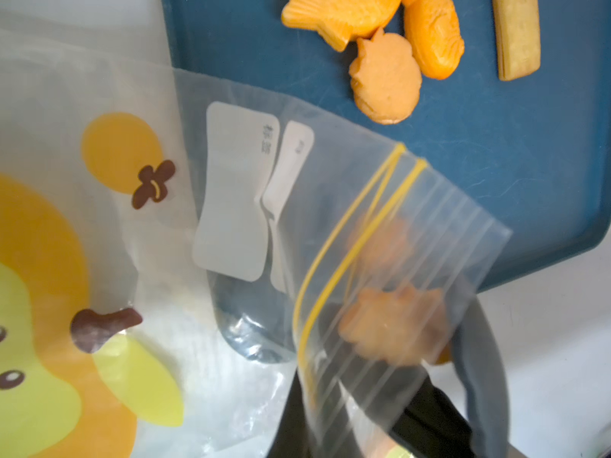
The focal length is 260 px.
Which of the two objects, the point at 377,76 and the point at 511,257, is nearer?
the point at 377,76

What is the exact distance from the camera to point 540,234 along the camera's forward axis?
0.215 m

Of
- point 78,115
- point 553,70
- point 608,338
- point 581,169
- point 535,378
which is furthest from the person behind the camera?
point 608,338

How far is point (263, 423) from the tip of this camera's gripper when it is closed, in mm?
82

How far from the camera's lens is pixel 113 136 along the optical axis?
108 millimetres

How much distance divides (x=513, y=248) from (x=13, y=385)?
1.012 ft

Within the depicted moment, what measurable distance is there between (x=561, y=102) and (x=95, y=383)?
1.172 ft

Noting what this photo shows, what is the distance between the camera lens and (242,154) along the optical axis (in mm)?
124

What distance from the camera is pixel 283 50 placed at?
12.0 centimetres

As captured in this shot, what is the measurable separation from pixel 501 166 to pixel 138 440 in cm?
27.3

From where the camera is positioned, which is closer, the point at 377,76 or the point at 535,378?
the point at 377,76

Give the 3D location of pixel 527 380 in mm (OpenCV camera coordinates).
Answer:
(222, 142, 247)

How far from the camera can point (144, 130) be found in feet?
0.363

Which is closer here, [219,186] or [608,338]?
[219,186]

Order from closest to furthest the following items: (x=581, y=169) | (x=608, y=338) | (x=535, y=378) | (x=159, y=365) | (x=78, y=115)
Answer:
(x=78, y=115) < (x=159, y=365) < (x=581, y=169) < (x=535, y=378) < (x=608, y=338)

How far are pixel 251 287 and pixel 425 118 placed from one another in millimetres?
139

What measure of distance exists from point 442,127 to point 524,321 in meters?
0.197

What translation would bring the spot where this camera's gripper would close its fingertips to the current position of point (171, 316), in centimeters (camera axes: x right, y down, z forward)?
(-6.8, -1.0, 3.1)

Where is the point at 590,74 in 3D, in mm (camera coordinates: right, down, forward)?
(250, -127, 212)

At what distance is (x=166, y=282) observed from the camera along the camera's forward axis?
12.4 centimetres

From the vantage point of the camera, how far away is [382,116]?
0.128m

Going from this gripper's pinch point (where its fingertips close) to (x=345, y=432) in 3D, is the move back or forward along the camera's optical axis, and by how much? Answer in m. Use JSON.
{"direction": "back", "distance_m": 0.031}

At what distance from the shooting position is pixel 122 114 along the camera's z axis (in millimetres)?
108

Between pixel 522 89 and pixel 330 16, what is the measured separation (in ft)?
0.542

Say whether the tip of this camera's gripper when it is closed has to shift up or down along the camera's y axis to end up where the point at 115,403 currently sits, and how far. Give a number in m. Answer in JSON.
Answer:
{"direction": "down", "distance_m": 0.027}

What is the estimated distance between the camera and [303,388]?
0.257ft

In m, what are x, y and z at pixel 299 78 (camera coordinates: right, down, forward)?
(-0.003, -0.069, 0.125)
